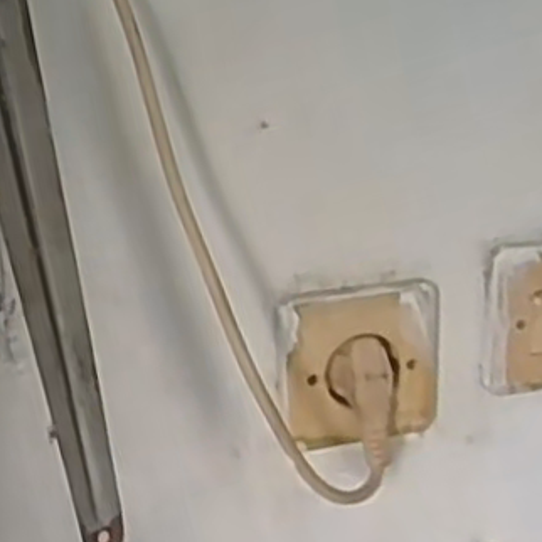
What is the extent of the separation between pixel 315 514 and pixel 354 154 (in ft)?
0.602

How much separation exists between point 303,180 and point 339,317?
0.223ft

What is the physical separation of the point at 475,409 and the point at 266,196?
6.67 inches

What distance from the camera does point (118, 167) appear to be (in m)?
0.434

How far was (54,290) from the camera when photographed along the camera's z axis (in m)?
0.350

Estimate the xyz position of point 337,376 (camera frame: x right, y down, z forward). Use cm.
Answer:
(3.1, 5.0, 49.6)

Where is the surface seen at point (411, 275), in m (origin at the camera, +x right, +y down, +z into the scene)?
(0.068, 0.001, 0.499)

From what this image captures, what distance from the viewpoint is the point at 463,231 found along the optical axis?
506 millimetres

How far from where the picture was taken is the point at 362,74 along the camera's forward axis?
45.9cm

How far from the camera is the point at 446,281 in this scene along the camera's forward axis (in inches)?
20.02

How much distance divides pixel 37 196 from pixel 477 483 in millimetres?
314

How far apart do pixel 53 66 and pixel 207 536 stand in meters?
0.247

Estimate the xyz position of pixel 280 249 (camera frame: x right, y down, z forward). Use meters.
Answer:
(0.004, -0.011, 0.474)

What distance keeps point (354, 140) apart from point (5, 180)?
7.52 inches

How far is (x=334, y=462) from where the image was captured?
0.516 meters

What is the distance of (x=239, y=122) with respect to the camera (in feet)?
1.465

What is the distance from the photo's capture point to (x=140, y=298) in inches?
18.05

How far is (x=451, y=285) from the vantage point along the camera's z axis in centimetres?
51.0
